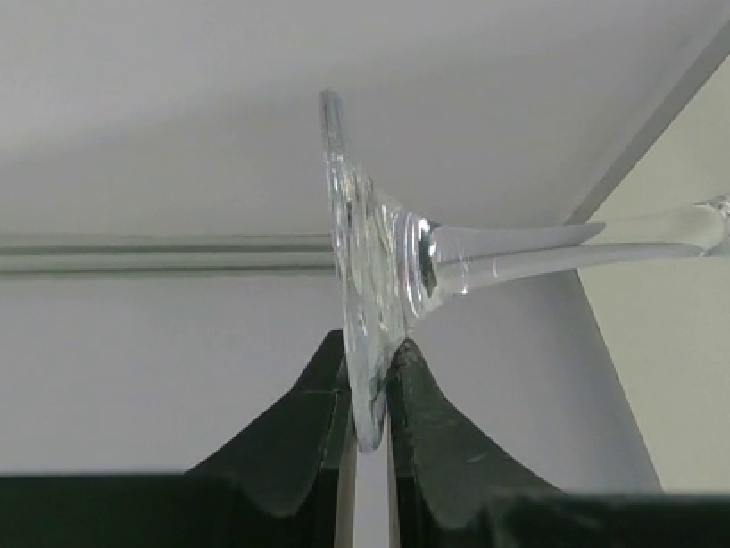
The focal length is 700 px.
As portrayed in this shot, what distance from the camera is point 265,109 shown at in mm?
564

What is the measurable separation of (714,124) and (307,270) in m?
0.40

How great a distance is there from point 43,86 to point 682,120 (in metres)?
0.51

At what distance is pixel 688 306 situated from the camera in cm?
59.1

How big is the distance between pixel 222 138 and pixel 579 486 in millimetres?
465

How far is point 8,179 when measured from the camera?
0.58 m

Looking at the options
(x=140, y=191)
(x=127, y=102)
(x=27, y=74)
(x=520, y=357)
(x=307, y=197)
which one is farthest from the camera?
(x=520, y=357)

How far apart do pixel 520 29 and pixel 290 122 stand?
0.650 feet

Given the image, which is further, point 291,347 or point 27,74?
point 291,347

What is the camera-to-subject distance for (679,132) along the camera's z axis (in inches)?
23.44

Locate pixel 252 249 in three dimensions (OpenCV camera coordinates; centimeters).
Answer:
(-11.2, -2.5, 69.7)

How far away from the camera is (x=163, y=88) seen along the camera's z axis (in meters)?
0.53

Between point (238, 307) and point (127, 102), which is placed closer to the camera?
point (127, 102)

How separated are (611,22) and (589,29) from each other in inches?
0.68

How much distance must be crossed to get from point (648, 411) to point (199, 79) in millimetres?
488

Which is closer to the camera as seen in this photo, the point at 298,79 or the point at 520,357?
the point at 298,79

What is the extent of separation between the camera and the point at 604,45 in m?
0.56

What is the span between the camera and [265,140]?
1.950 ft

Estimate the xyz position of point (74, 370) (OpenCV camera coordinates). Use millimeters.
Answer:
(-256, 84, 611)

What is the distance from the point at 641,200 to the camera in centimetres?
64.5

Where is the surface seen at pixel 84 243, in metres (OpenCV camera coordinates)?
(-0.265, -0.029, 0.657)

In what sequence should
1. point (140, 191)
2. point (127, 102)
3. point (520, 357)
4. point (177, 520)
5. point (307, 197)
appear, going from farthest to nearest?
point (520, 357)
point (307, 197)
point (140, 191)
point (127, 102)
point (177, 520)

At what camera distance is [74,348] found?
0.62m
